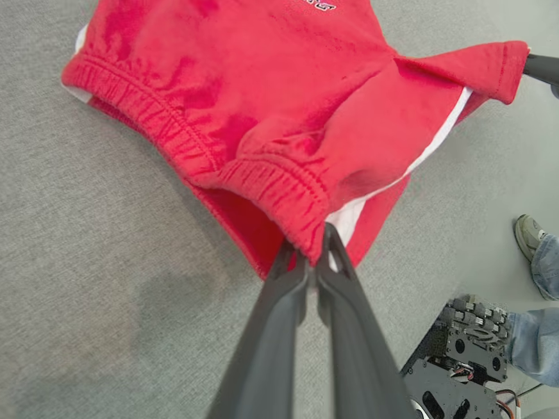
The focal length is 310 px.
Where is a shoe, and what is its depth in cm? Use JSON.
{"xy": [527, 234], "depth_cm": 96.0}
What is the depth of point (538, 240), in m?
0.964
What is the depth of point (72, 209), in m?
0.168
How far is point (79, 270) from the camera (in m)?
0.163
